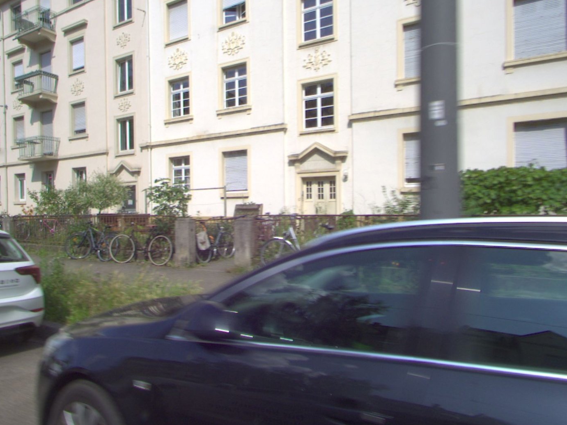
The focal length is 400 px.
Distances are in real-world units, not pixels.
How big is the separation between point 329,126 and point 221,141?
4444 millimetres

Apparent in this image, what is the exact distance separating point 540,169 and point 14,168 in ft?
84.8

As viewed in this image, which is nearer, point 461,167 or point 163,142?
point 461,167

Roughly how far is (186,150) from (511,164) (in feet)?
38.1

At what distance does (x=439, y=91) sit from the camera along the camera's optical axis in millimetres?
3357

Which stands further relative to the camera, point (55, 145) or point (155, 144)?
point (55, 145)

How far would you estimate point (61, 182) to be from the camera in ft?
68.5

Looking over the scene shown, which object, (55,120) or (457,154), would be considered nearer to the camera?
(457,154)

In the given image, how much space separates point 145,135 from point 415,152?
38.3ft

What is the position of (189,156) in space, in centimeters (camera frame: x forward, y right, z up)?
(1699, -406, 229)

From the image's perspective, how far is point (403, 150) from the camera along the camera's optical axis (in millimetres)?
12829

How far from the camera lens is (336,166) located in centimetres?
1382

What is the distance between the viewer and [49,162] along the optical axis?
2133 cm

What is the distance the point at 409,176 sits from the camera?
12777 millimetres

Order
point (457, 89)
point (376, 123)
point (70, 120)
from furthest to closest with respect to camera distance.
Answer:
point (70, 120) > point (376, 123) > point (457, 89)

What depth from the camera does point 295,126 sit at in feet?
47.5

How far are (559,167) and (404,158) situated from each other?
385 cm

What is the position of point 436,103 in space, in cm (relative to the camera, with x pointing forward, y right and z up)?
(337, 122, 85)

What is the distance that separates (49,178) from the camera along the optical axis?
21977mm

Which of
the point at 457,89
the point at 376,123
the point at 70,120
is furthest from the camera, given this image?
the point at 70,120

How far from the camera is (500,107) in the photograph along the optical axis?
37.9ft

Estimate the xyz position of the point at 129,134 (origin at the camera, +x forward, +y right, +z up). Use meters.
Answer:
(18.72, -7.39, 3.58)

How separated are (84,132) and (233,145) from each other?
13749mm
